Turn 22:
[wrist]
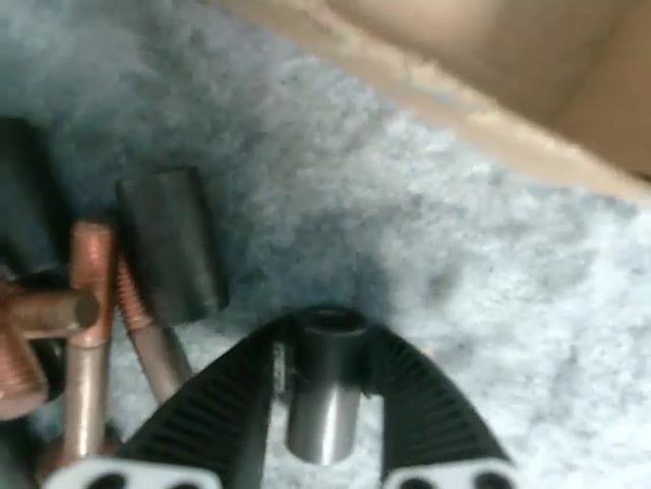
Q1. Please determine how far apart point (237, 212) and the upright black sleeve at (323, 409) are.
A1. 2.2 in

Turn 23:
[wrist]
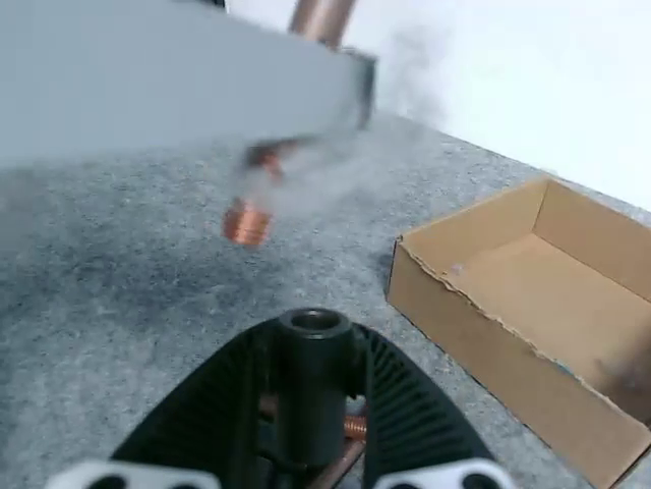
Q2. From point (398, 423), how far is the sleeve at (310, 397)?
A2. 1.1 in

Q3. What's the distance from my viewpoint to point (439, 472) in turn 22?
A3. 3.0 in

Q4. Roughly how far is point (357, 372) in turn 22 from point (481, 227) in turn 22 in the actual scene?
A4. 2.0 in

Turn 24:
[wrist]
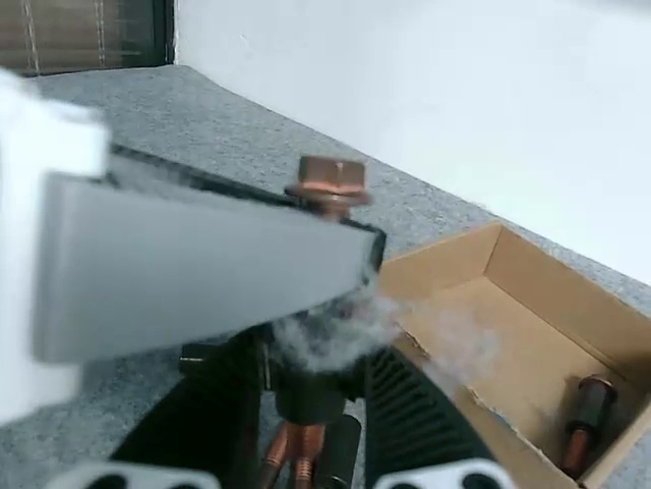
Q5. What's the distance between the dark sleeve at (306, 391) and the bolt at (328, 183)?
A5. 2.0 in

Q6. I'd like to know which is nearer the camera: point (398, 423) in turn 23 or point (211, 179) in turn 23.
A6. Point (398, 423) in turn 23

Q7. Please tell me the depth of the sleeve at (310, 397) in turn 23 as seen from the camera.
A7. 4.3 in

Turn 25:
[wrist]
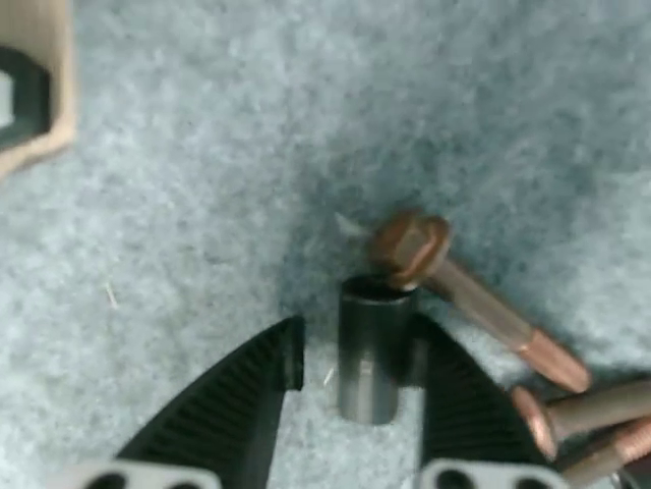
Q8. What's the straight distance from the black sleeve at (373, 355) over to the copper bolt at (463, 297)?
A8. 1.1 in

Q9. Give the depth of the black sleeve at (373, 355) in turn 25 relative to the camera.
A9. 4.4 in

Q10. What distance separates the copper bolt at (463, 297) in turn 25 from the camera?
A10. 4.6 in

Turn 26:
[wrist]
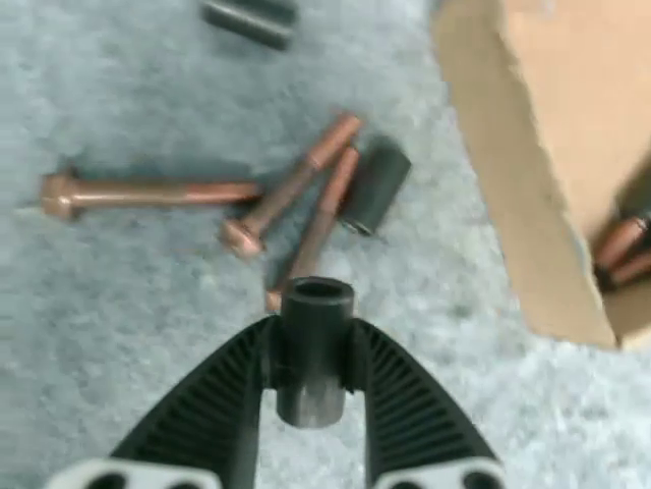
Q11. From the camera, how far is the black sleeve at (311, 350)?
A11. 4.5 in

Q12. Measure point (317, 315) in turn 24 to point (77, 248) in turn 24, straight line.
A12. 2.4 in

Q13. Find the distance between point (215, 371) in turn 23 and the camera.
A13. 3.9 in

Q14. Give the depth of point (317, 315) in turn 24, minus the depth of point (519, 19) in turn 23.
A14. -13.8 in

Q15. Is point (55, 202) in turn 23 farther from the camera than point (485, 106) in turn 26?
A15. Yes

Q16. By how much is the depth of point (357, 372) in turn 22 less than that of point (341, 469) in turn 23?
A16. 3.8 in

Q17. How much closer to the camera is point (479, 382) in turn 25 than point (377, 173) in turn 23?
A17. 13.3 in

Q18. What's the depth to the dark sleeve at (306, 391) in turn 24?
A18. 4.5 in

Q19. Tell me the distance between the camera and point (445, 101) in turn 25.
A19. 4.3 in

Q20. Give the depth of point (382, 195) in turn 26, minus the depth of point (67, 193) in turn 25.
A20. 3.1 in

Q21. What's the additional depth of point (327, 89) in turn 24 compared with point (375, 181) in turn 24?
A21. 3.2 in

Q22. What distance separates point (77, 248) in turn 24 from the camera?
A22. 2.5 in

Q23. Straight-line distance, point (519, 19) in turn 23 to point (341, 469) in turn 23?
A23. 17.8 in

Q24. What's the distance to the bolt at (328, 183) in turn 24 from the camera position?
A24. 4.3 in

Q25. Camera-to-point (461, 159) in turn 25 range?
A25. 4.5 in

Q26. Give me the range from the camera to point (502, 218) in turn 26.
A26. 7.9 in

